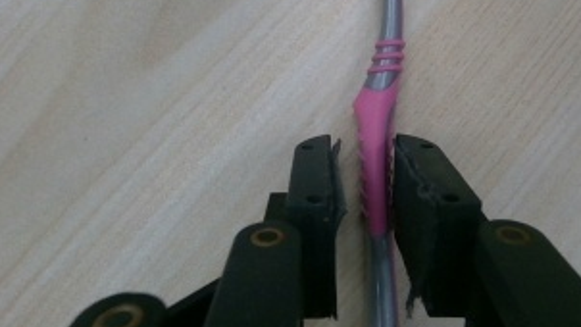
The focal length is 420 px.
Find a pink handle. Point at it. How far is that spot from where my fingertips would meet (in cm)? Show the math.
Where the fingertips would meet: pixel (366, 168), depth ≈ 11.4 cm
Pink handle: pixel (374, 102), depth ≈ 9.4 cm
Forward = object depth - fingertip depth = 9.4 - 11.4 = -2.0 cm
Right of the fingertips ≈ 0.0 cm
Down from the fingertips ≈ -1.6 cm
Distance = √(forward² + right² + down²) = √((-2.0)² + 0.0² + (-1.6)²) = 2.6 cm
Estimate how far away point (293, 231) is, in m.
0.069
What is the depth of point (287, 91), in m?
0.119
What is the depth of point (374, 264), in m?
0.099
